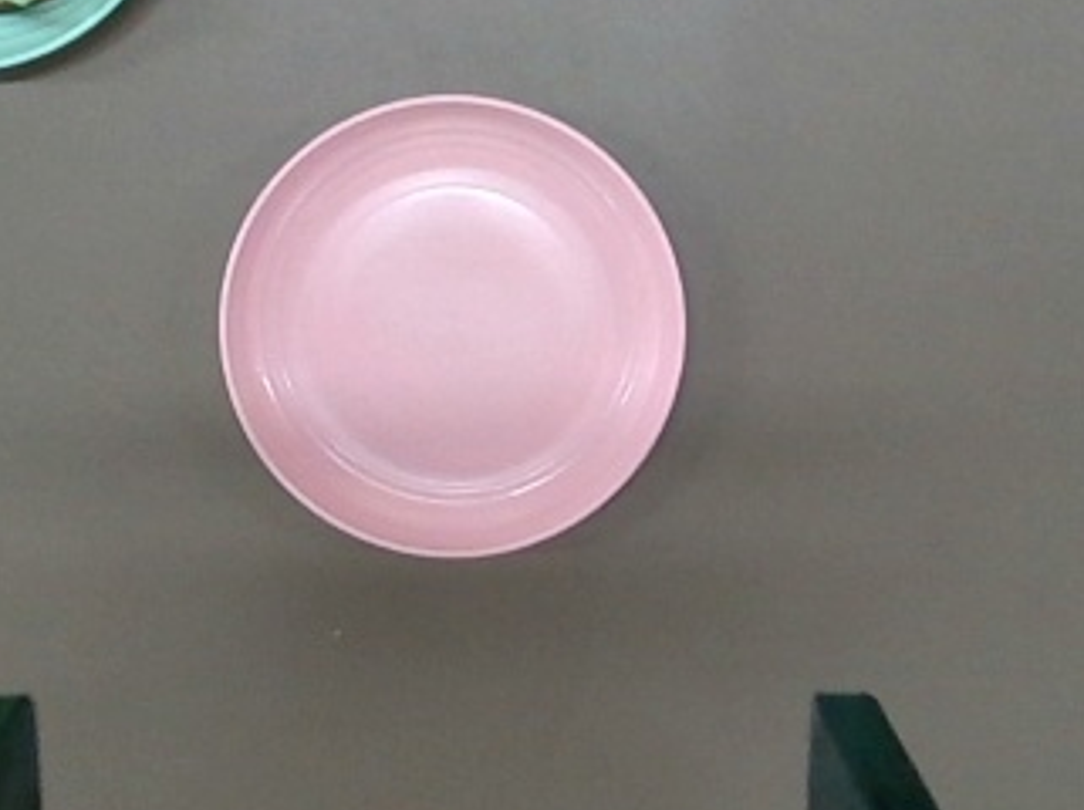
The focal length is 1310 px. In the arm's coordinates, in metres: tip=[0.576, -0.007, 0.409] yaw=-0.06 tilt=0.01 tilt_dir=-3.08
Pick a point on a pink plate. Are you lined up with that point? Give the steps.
Pink plate: at (450, 291)
Where the gripper would land: (499, 288)
Gap right in the picture ≈ -0.022 m
Gap up in the picture ≈ -0.001 m
Picture right, in the arm's axes = (cos(yaw), sin(yaw)) = (cos(-0.06), sin(-0.06)) = (0.998, -0.060)
Picture up, in the arm's axes = (-sin(yaw), cos(yaw)) = (0.060, 0.998)
Move = gap right × picture right + gap up × picture up = -0.022 × (0.998, -0.060) + (-0.001) × (0.060, 0.998) = (-0.022, 0.000) m
Target = tip + move = (0.576, -0.007) + (-0.022, 0.000) = (0.554, -0.007) m
Length of the move = √((-0.022)² + 0.000²) = 0.022 m
Lined up (within 0.02 m)? 0.022 ≥ 0.02, so no
